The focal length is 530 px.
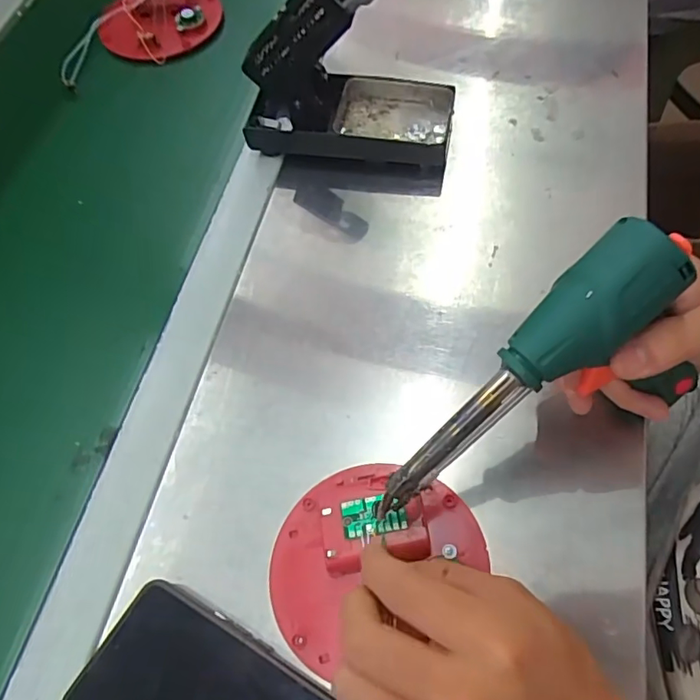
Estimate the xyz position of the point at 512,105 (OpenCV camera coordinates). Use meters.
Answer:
(0.144, -0.213, 0.484)

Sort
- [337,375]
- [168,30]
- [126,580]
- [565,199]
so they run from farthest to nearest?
[168,30]
[565,199]
[337,375]
[126,580]

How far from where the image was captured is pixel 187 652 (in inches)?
11.04

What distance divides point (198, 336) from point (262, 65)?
0.712 ft

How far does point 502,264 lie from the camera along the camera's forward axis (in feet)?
1.301

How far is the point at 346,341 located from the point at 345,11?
0.224 meters

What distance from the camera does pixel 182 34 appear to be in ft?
1.962

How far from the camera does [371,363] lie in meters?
0.366

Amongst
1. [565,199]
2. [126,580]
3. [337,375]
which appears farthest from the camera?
[565,199]

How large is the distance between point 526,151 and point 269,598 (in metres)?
0.396

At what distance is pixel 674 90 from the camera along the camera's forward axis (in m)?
1.143

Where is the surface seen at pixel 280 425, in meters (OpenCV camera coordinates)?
(-0.045, 0.051, 0.353)

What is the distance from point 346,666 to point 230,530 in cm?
13.1

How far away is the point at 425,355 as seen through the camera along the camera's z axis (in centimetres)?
35.6

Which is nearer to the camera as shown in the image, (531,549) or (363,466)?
(363,466)

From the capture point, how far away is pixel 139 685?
276 millimetres

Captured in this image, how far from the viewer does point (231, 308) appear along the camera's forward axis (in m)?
0.405

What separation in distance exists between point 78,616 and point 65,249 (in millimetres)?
548

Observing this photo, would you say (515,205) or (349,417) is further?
(515,205)

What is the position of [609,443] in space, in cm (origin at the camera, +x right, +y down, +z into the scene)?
(18.4, 6.7, 36.0)

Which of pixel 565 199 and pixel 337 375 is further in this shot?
pixel 565 199

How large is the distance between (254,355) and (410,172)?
20.7 cm

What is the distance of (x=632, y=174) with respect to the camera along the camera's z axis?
1.402 feet
